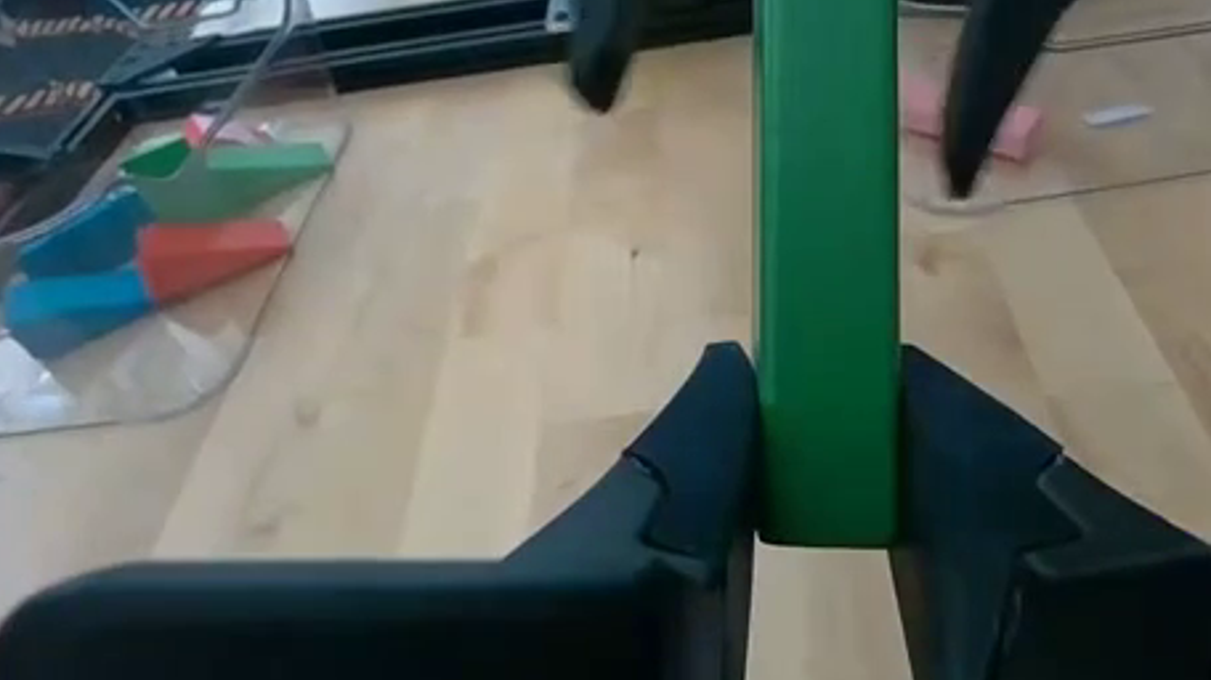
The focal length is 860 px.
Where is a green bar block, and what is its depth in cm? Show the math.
Position in the image: (827, 325)
Edge pixels: (758, 199), (896, 199)
Size in pixels = 896 - 758 = 138 px
Actual size ~ 1.5 cm
Depth = focal length * actual size / size in pixels = 860 * 1.5 / 138 = 9.3 cm
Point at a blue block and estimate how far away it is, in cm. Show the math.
Position in the image: (65, 312)
Edge pixels: (63, 278), (92, 338)
Size in pixels = sqrt((92 - 63)**2 + (338 - 278)**2) = 67 px
Actual size ~ 3.0 cm
Depth = focal length * actual size / size in pixels = 860 * 3.0 / 67 = 38.5 cm
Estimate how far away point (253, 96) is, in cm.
42.4
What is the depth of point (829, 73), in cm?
9.2
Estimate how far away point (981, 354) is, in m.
0.33
